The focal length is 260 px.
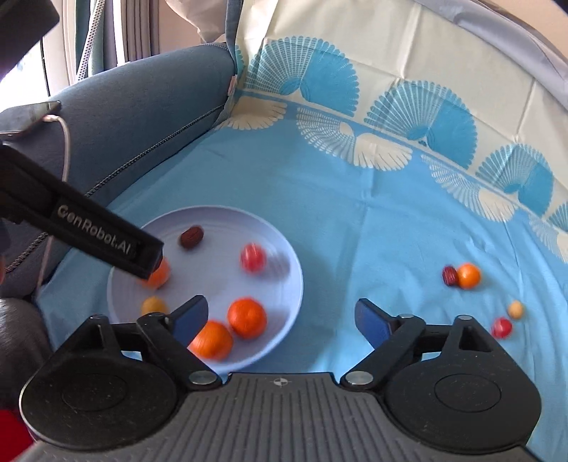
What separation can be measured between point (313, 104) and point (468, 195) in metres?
0.396

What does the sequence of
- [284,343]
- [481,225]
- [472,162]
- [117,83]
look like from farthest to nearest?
[472,162]
[481,225]
[117,83]
[284,343]

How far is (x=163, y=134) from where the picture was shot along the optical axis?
39.4cm

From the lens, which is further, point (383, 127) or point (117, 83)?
point (383, 127)

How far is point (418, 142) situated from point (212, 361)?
0.583 meters

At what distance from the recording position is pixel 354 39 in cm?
43.8

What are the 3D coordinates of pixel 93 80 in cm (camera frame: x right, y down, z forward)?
(-29.6, -24.9, 28.3)

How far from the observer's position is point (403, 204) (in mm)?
408

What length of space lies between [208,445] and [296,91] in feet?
2.050

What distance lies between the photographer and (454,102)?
1.436 feet

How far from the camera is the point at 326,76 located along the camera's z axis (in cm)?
50.2

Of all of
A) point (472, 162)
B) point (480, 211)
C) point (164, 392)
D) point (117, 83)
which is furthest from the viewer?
point (472, 162)

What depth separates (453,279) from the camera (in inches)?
11.72

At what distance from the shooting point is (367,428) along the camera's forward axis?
4.0 cm

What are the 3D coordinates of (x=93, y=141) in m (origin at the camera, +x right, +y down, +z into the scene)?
(-0.246, -0.126, 0.266)

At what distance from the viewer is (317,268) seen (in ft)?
1.012

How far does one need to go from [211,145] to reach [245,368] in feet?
1.237

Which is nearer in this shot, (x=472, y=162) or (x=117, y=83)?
(x=117, y=83)

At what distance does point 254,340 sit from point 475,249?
376mm

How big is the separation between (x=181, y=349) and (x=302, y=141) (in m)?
0.497

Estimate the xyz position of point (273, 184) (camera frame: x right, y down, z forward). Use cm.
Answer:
(-1.3, -8.2, 40.2)

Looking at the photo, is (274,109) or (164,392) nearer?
(164,392)

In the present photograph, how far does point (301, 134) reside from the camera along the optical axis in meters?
0.525
